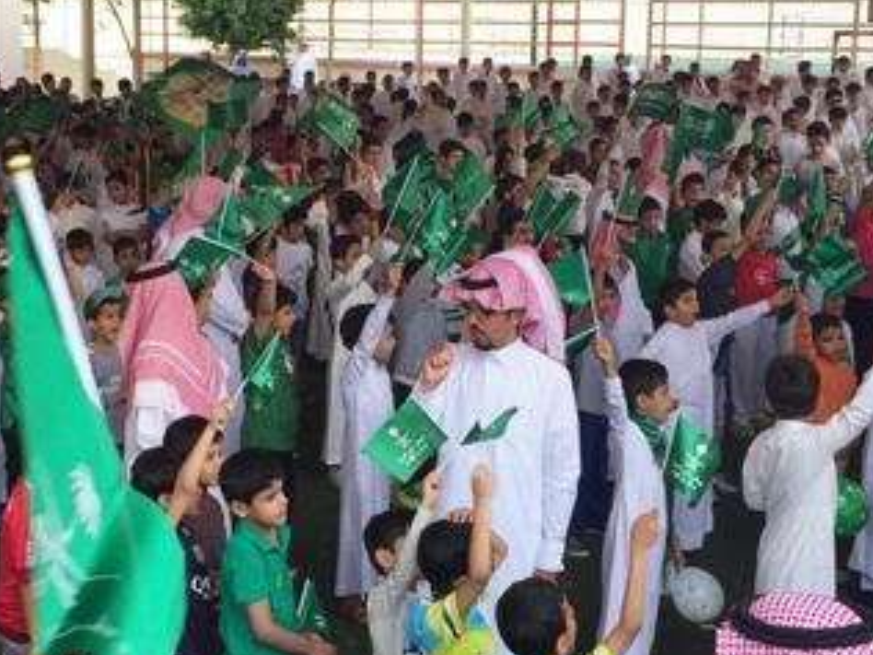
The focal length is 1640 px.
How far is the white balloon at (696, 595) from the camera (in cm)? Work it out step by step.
Endpoints: (696, 566), (696, 624)
Physical size ≈ 20.4 cm
Size in pixels = 624 - 566 = 58 px
Depth = focal length × physical size / size in pixels = 1640 × 20.4 / 58 = 576.8 cm
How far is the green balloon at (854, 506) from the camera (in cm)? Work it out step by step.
Endpoints: (853, 477), (848, 538)
Physical size ≈ 20.1 cm
Size in pixels = √((853 - 848)² + (538 - 477)²) = 61 px
Depth = focal length × physical size / size in pixels = 1640 × 20.1 / 61 = 540.4 cm
